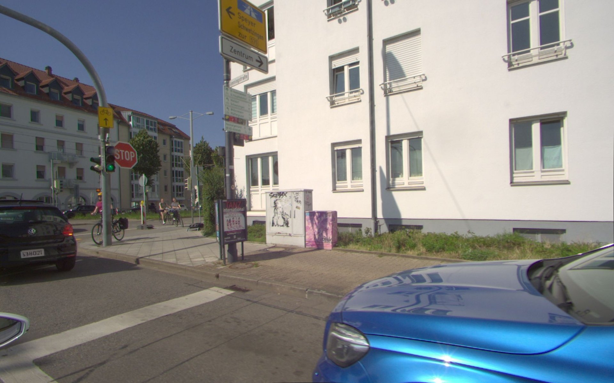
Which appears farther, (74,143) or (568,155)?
(74,143)

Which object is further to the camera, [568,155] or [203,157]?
[203,157]

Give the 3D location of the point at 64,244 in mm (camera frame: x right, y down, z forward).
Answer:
(-4843, 912, 6263)

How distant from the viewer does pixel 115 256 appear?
8.29 metres

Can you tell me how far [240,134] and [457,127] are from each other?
5672 millimetres

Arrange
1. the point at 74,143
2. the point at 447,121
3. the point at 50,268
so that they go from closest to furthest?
1. the point at 50,268
2. the point at 447,121
3. the point at 74,143

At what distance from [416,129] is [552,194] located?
355 cm

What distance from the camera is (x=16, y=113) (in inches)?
1484

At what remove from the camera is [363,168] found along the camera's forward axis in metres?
10.0

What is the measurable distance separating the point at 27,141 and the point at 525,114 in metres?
50.5

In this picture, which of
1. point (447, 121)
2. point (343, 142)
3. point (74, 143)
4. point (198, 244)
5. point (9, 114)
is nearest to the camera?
point (447, 121)

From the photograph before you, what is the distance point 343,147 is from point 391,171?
1.82 meters

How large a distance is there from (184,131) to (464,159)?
208 feet

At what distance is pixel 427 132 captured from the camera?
28.9 ft

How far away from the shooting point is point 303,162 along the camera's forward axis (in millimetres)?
11268

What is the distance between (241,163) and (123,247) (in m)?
5.48

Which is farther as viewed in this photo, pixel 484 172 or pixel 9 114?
pixel 9 114

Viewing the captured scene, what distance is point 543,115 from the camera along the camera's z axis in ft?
24.2

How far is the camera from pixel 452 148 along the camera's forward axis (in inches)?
333

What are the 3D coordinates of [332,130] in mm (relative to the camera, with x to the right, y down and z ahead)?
(825, -2165, 10548)

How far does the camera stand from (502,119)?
25.6 feet

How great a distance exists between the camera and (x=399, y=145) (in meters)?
9.71

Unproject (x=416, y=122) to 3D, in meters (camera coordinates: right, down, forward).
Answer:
(3.12, -2.06, 8.98)
